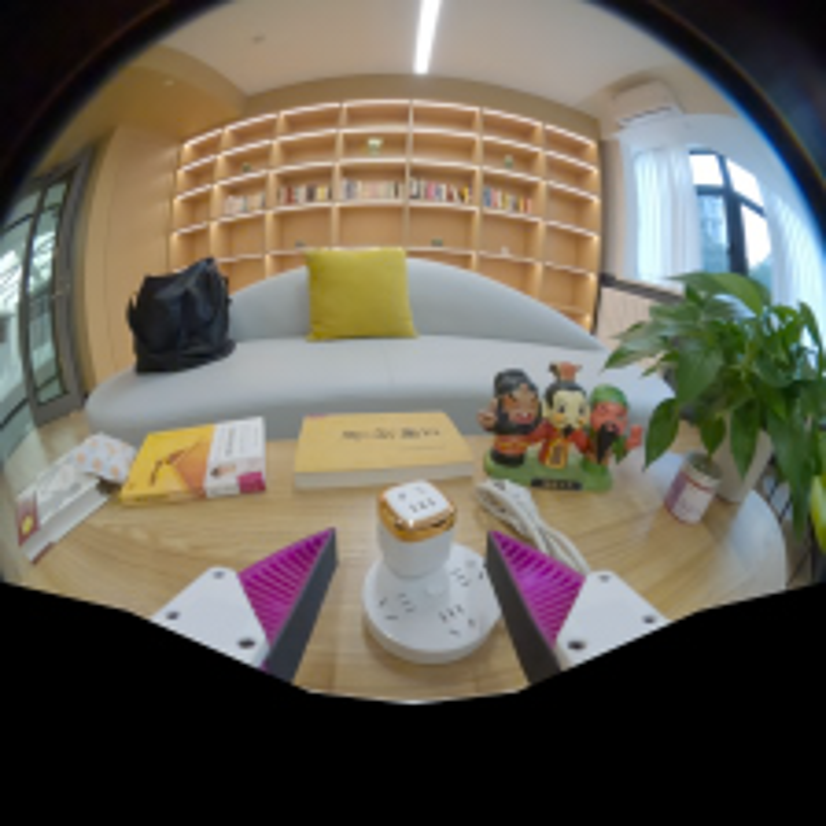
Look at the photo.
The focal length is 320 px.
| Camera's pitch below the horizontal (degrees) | 27° |
